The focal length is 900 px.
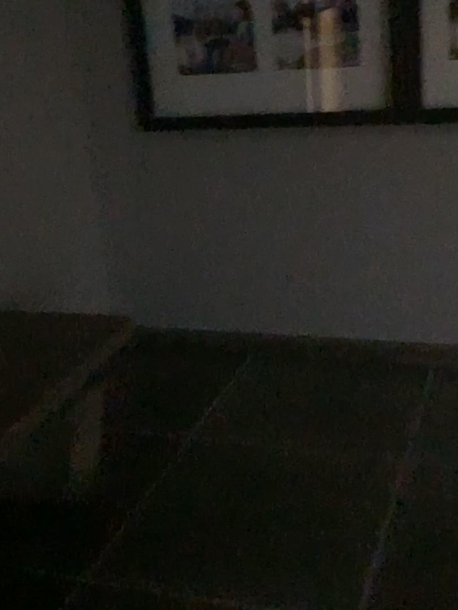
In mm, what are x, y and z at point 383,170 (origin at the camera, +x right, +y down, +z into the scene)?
(531, -458, 3064)

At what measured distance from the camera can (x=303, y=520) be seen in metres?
2.44

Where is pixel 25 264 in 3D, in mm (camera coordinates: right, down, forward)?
(-711, -142, 3168)

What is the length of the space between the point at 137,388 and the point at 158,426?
0.30m

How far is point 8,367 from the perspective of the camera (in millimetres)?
2405

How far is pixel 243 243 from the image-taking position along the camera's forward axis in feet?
11.0

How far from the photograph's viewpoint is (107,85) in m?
3.29

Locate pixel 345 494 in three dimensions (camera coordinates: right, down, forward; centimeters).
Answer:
(32, 52, 254)

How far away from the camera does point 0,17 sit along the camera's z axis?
2972 millimetres

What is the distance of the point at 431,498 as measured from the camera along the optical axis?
248cm

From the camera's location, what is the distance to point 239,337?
3.51 m

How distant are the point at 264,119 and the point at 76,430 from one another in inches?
48.2

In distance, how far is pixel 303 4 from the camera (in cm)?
295

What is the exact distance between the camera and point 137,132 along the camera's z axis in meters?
3.35
